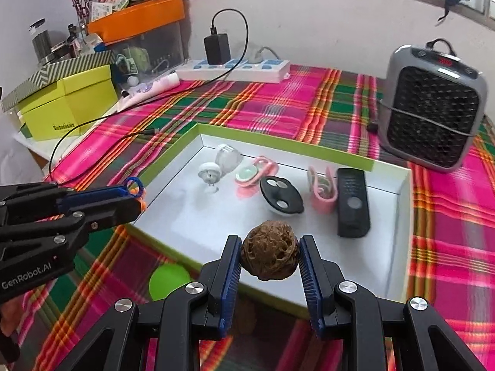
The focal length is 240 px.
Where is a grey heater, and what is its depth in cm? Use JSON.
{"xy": [432, 105], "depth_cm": 18.8}
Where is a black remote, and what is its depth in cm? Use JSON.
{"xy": [354, 218], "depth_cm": 17.8}
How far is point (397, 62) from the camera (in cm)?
19.2
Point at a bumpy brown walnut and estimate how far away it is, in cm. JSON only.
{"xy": [270, 250], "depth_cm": 10.2}
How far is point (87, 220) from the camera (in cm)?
11.2
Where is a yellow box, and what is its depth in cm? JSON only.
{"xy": [80, 98], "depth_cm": 35.1}
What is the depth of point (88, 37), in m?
0.414
